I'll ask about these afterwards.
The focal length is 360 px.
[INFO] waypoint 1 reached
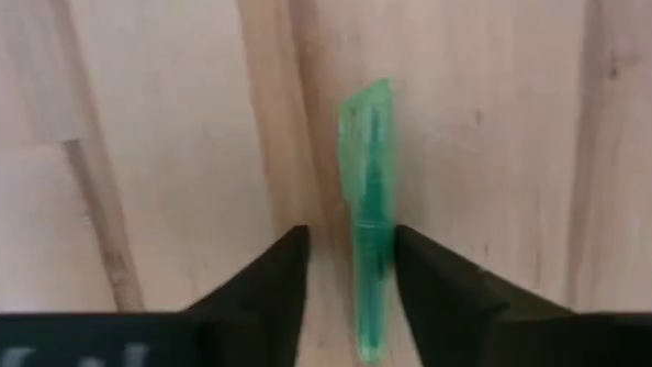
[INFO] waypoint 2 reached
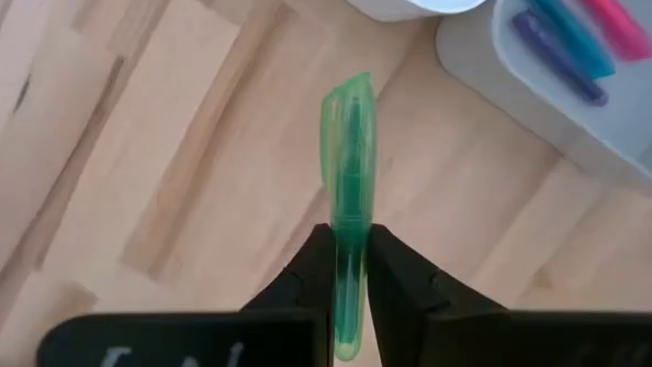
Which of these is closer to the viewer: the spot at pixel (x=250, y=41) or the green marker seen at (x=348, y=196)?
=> The green marker seen at (x=348, y=196)
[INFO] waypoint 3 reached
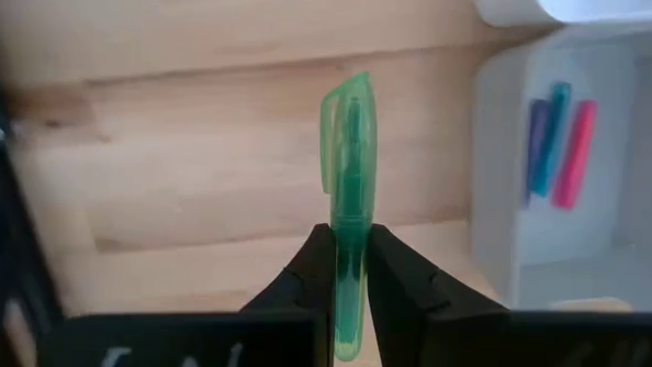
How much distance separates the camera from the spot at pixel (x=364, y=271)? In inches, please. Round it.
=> 4 in
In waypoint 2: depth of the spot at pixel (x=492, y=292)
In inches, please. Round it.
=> 11 in
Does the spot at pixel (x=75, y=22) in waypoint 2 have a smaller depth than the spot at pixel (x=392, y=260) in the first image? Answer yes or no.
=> No
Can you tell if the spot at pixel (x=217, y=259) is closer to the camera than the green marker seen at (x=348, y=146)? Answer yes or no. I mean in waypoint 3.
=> No
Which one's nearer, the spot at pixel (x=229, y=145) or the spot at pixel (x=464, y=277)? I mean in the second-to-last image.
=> The spot at pixel (x=229, y=145)
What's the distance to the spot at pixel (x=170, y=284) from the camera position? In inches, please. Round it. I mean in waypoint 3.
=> 12 in
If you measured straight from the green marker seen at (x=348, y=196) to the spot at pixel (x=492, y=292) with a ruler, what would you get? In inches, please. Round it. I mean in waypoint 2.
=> 9 in
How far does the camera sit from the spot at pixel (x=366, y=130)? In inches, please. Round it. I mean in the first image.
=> 3 in
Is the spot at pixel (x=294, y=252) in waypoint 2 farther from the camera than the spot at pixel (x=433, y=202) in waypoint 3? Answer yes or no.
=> No
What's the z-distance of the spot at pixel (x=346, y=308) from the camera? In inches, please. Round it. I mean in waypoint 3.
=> 4 in
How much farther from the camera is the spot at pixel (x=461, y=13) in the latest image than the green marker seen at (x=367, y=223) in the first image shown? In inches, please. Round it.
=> 6 in
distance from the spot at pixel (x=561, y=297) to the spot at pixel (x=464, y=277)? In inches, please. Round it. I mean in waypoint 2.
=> 3 in
